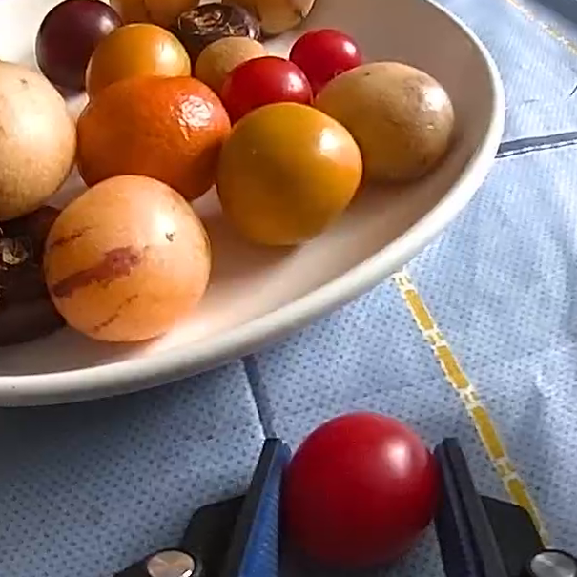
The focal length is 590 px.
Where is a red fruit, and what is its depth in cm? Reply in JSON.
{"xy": [322, 51], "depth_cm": 19.7}
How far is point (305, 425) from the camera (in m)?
0.140
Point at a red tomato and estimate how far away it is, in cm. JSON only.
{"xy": [360, 483], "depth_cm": 10.3}
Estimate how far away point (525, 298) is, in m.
0.170
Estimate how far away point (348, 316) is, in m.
0.160
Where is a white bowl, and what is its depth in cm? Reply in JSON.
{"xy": [365, 5], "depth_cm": 23.4}
